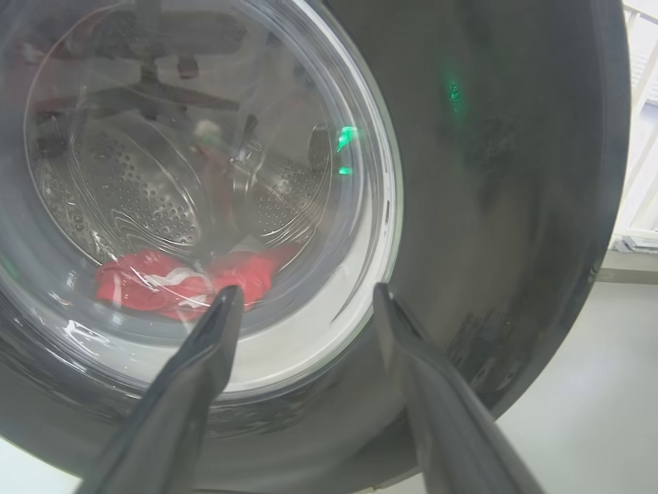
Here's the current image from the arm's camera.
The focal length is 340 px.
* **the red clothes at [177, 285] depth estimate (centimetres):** 34.0
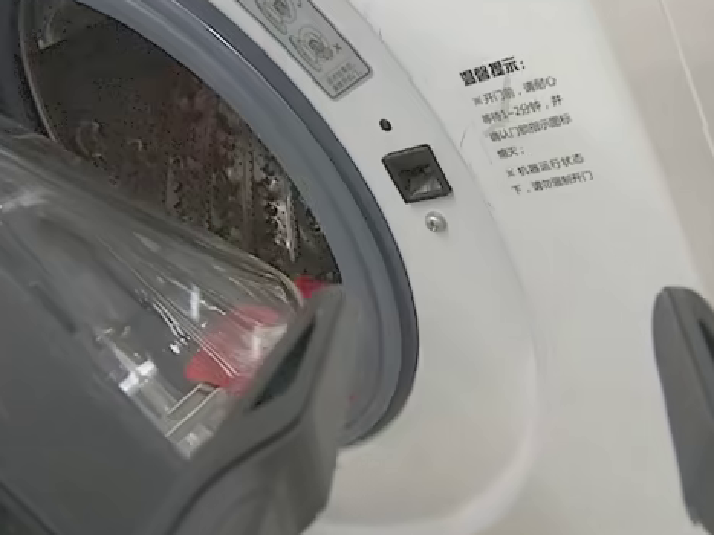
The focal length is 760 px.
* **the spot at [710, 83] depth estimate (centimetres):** 25.0
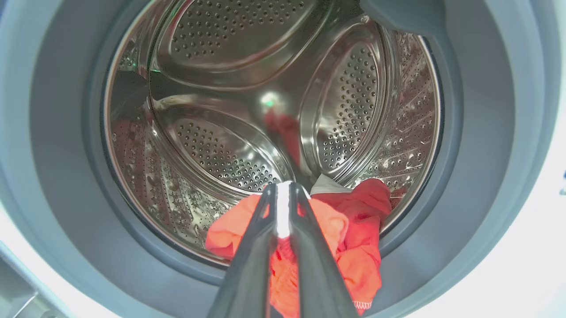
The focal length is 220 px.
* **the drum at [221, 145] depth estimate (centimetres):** 43.0
